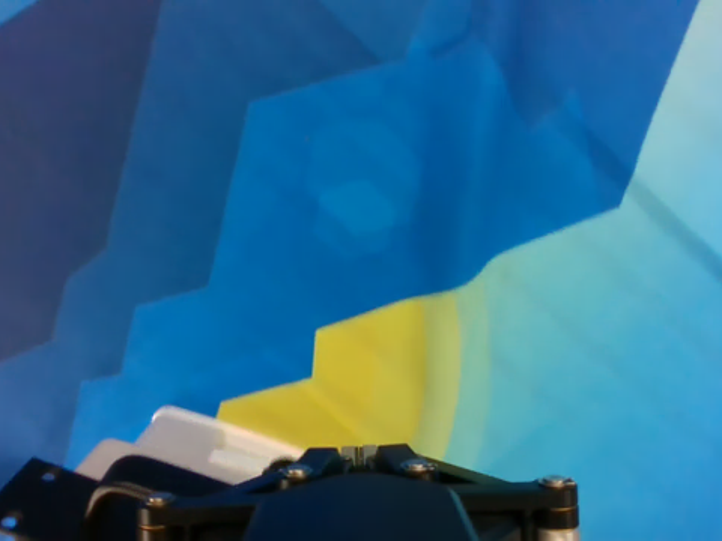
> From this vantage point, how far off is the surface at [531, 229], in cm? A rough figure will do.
About 36 cm.
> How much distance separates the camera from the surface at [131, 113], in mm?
About 363 mm.
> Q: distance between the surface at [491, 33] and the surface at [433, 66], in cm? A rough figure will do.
About 3 cm.
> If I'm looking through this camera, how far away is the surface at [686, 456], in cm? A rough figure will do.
About 39 cm.
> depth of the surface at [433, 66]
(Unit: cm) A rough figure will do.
About 34 cm.
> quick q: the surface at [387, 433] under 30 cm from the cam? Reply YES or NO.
NO.
